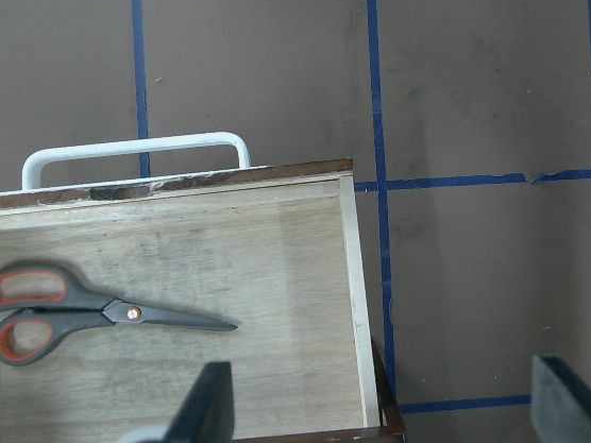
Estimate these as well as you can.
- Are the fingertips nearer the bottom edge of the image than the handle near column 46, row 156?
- Yes.
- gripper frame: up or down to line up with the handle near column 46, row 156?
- Move up.
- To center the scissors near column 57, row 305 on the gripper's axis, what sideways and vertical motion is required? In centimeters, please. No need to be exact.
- Shift 23 centimeters left and 5 centimeters down.
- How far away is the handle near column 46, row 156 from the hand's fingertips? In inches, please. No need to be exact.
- Close to 12 inches.
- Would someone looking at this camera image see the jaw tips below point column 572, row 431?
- No.
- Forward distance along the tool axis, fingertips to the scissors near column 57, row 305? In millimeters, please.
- It's 214 millimeters.
